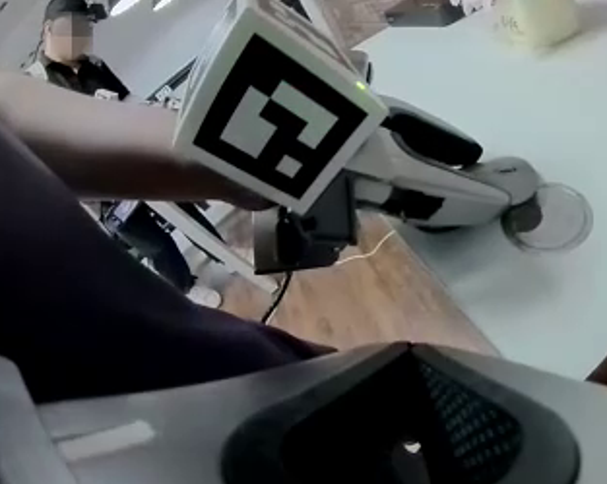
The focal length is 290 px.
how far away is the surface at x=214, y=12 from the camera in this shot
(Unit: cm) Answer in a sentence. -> The surface at x=214, y=12 sits 426.1cm from the camera.
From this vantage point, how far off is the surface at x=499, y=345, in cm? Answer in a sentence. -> The range from the camera to the surface at x=499, y=345 is 14.2cm.
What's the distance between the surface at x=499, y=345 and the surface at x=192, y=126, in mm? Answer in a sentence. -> The estimated distance from the surface at x=192, y=126 to the surface at x=499, y=345 is 188mm.
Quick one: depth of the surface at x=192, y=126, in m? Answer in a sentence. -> From the viewpoint of this photo, the surface at x=192, y=126 is 0.112m away.
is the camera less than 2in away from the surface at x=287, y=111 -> Nope.
